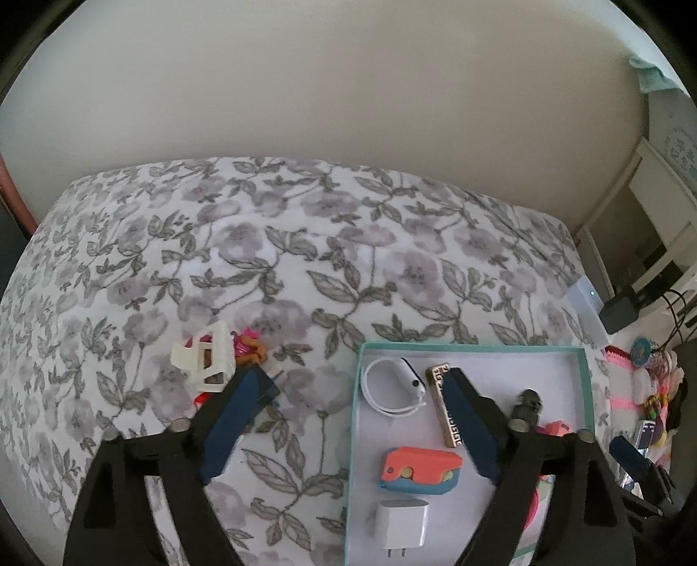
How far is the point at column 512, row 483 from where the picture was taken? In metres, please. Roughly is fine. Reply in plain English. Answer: That's 0.05 meters.
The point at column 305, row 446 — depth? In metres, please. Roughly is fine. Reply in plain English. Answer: I'd say 0.21 meters.
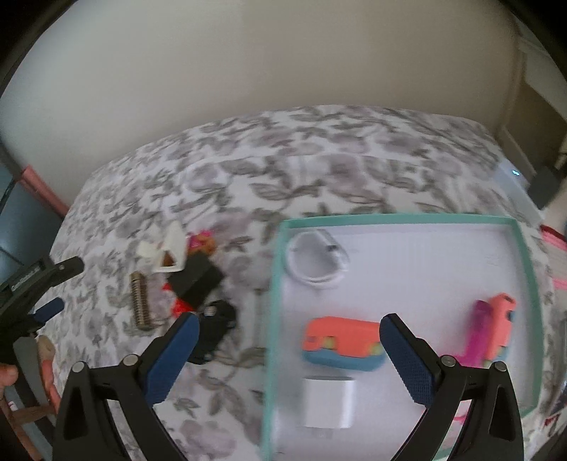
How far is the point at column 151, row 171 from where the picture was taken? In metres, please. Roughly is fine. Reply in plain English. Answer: That's 0.39 meters.
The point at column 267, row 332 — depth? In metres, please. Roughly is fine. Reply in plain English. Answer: I'd say 0.20 meters.
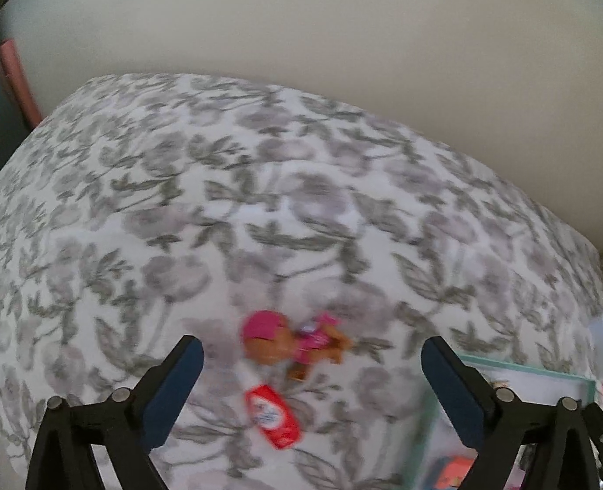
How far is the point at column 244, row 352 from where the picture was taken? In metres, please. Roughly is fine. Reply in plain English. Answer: That's 0.20 meters.
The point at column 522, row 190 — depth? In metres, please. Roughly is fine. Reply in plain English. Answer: I'd say 0.36 meters.
